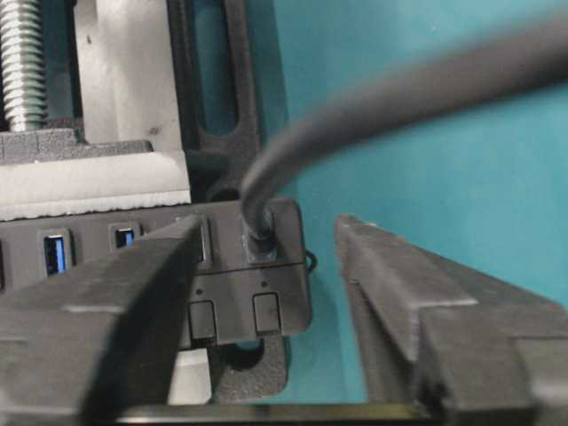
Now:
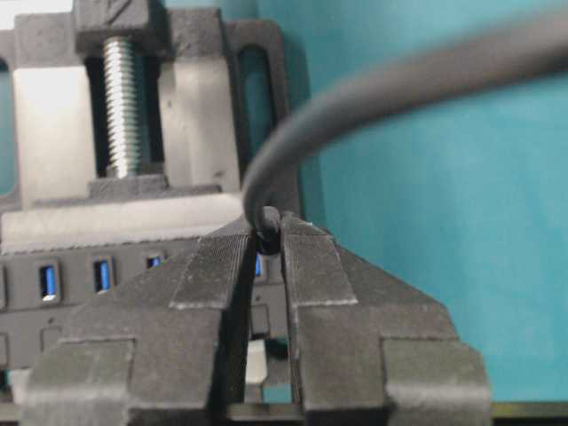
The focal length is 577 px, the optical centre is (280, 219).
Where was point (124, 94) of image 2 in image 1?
[23, 22]
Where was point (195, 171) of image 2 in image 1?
[122, 125]
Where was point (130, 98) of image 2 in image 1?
[32, 29]
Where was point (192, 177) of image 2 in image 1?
[117, 132]
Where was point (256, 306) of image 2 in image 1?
[198, 302]
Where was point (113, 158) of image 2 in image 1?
[8, 106]
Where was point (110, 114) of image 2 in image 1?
[5, 47]
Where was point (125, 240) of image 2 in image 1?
[16, 215]
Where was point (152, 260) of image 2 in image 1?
[53, 241]
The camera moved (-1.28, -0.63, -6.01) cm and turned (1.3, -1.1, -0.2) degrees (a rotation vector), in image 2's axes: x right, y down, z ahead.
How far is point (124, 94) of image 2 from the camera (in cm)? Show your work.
Match in image 1: (23, 22)
Lens distortion: small
Without the rotation = (23, 22) rotated by (-1.3, 1.1, 0.2) degrees = (39, 37)
Shift in x = 39 - 124 = -85 px
Pixels from centre = 39 - 280 = -241 px
Depth = (focal length × move right - pixels from centre × move ahead) / shift = (577 × (-1.28) - (-241) × (-6.01)) / (-85) = (-738.56 - 1448.41) / (-85) = -2186.97 / (-85) = 25.7 cm
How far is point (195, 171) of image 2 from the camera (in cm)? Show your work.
Match in image 1: (122, 125)
Lens distortion: small
Without the rotation = (122, 125) rotated by (-1.3, 1.1, 0.2) degrees = (135, 138)
Shift in x = 135 - 195 = -60 px
Pixels from centre = 135 - 280 = -145 px
Depth = (focal length × move right - pixels from centre × move ahead) / shift = (577 × (-1.28) - (-145) × (-6.01)) / (-60) = (-738.56 - 871.45) / (-60) = -1610.01 / (-60) = 26.8 cm
